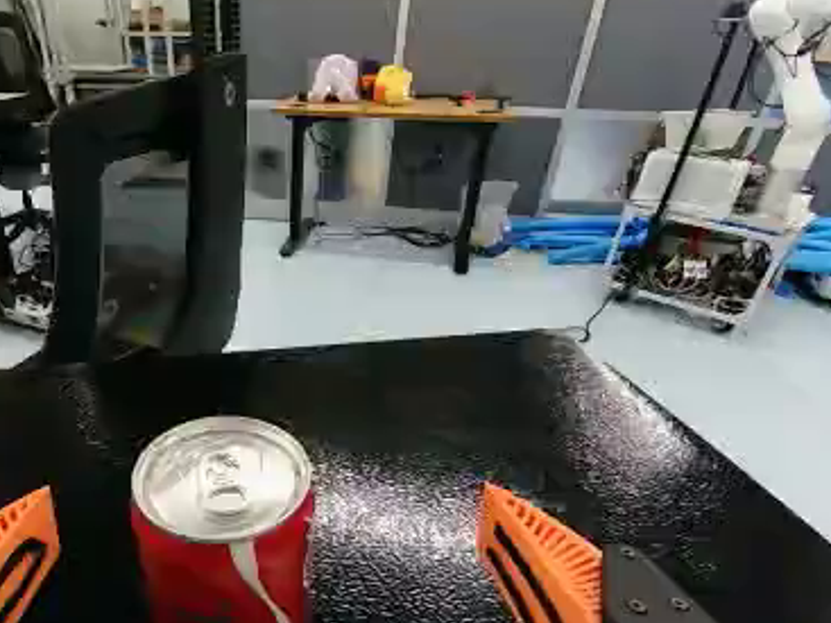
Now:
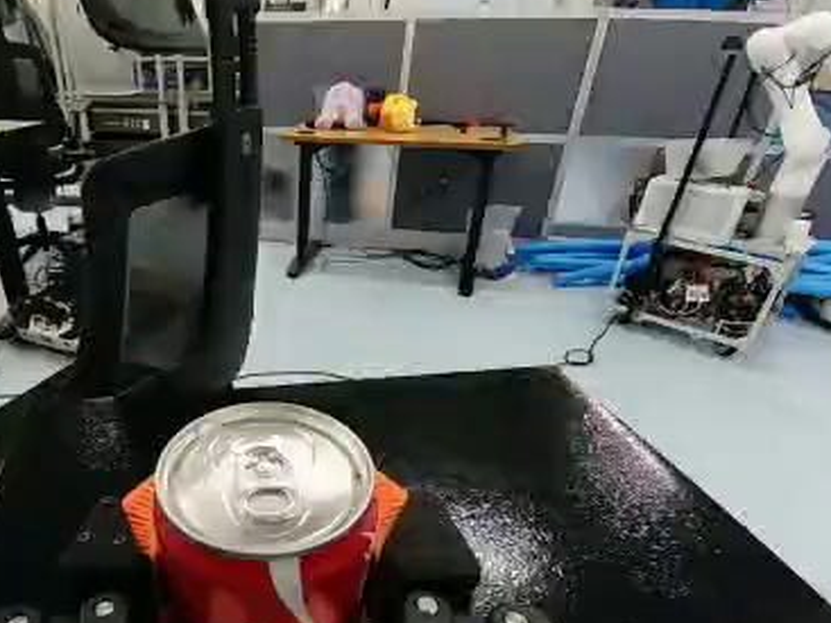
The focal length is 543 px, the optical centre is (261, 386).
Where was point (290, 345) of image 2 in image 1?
[282, 322]
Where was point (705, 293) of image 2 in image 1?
[703, 269]
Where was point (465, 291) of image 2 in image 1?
[460, 269]
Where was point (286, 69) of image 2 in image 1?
[277, 39]
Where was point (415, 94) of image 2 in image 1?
[410, 65]
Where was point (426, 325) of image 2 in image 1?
[421, 302]
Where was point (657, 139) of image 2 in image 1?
[657, 112]
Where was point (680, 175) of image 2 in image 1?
[679, 148]
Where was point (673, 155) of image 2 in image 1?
[673, 127]
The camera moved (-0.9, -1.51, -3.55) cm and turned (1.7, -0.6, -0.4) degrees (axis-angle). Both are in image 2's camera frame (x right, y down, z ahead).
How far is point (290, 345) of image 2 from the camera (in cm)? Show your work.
Same point in image 1: (282, 322)
Lens distortion: small
Without the rotation = (282, 322) rotated by (-1.7, 0.6, 0.4) degrees = (288, 338)
Shift in y = 338 - 345 = -7 px, too small to triangulate
Depth ≈ 226.9 cm
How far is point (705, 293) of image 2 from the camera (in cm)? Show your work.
Same point in image 1: (703, 269)
Lens distortion: small
Without the rotation = (703, 269) rotated by (-1.7, 0.6, 0.4) degrees = (711, 288)
Shift in x = 711 - 705 = 6 px, too small to triangulate
Depth ≈ 217.3 cm
